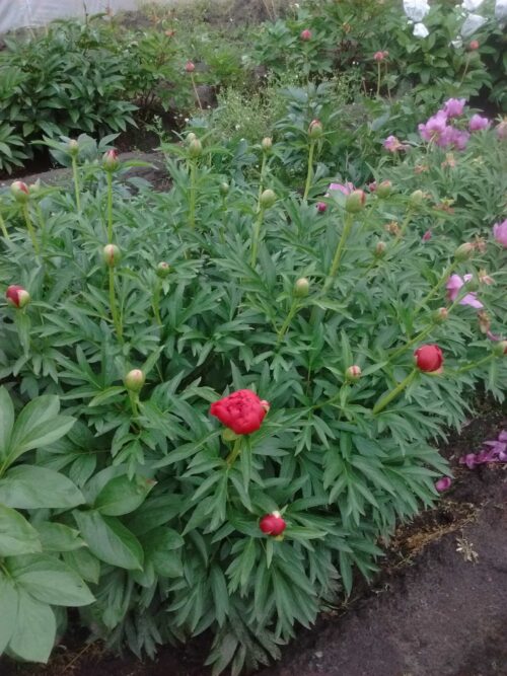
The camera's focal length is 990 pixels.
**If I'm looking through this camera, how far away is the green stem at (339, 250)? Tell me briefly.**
Depth: 1.54 m.

